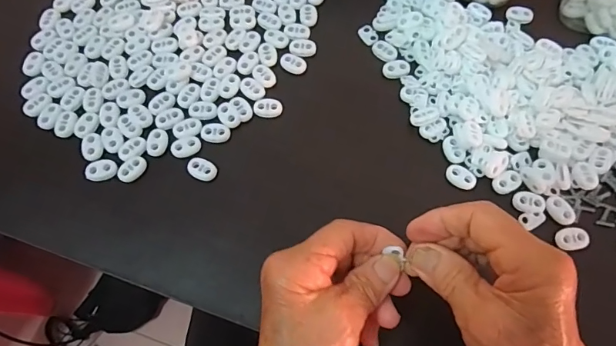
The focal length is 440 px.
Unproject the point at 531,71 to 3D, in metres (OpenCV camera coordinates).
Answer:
(0.176, -0.080, 0.343)

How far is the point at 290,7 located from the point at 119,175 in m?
0.20

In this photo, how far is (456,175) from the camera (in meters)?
0.33

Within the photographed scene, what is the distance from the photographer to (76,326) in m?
0.97

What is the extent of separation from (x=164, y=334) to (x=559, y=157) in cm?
94.4

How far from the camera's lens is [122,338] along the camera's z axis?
0.98 metres

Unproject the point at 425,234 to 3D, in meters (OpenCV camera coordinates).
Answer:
(0.067, 0.035, 0.247)

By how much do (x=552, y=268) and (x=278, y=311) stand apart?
0.13m

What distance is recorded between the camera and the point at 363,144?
0.34 meters

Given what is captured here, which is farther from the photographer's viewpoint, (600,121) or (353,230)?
(600,121)

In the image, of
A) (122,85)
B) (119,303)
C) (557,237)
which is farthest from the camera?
(119,303)

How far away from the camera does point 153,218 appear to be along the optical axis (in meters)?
0.32

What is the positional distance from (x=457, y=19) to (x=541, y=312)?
0.25m

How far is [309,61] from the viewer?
1.212ft

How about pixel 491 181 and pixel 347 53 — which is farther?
pixel 347 53

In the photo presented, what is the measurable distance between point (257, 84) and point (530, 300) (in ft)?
0.82

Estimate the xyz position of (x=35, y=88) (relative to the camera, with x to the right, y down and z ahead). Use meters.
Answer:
(-0.220, -0.069, 0.352)

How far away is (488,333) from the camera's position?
205 millimetres

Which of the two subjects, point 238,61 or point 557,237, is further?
point 238,61

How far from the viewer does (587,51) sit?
0.37 m

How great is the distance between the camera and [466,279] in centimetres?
22.9

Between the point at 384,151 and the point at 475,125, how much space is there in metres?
0.07

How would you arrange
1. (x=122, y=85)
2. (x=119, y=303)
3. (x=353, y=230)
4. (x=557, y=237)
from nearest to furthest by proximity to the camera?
(x=353, y=230)
(x=557, y=237)
(x=122, y=85)
(x=119, y=303)
